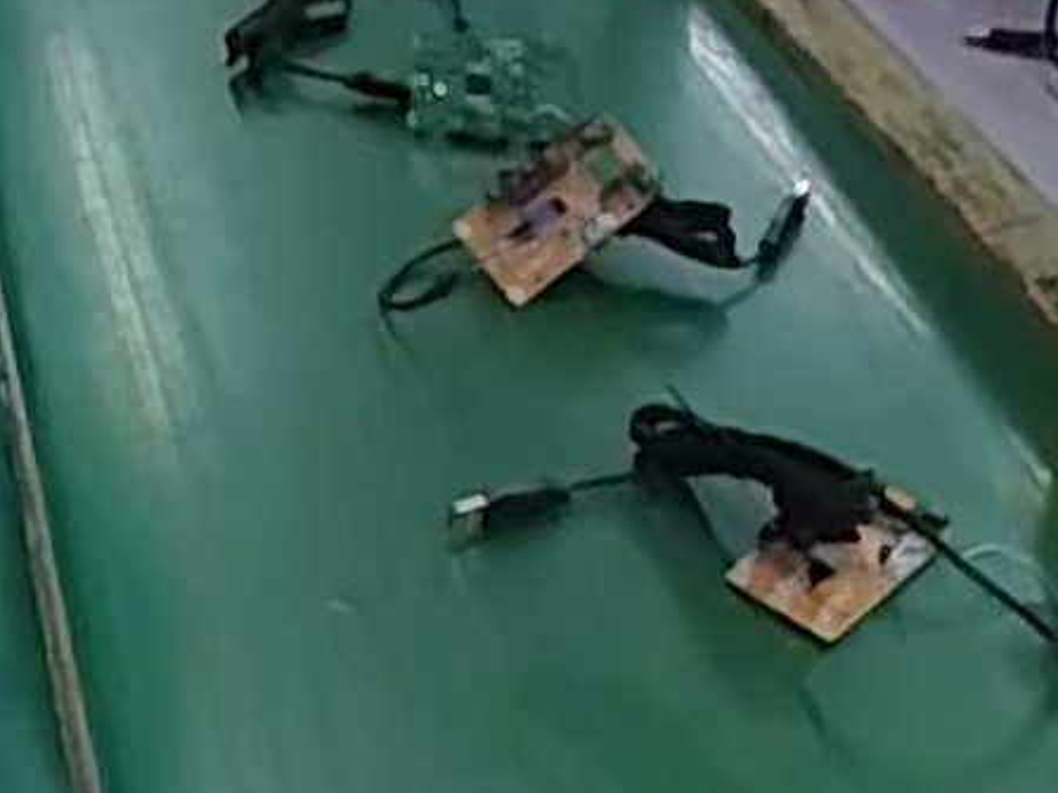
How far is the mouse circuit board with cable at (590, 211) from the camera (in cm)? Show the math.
Opposite edges: (389, 276), (804, 227)
True size ≈ 17.8 cm
Size in pixels = √((804 − 389)² + (276 − 227)²) = 418 px
Focal length ≈ 1780 px
Depth = focal length × true size ÷ size in pixels = 1780 × 17.8 ÷ 418 = 75.8 cm
